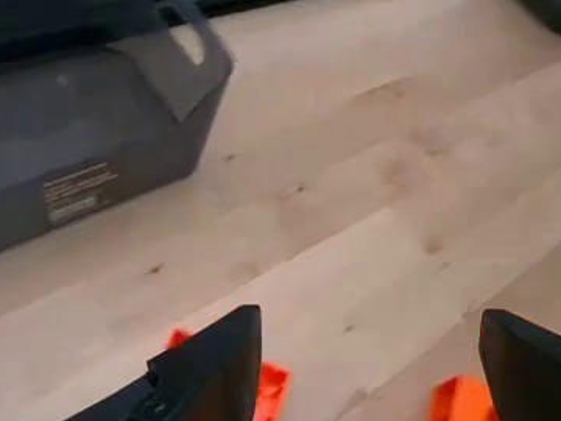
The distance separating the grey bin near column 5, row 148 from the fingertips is 11.4 in.
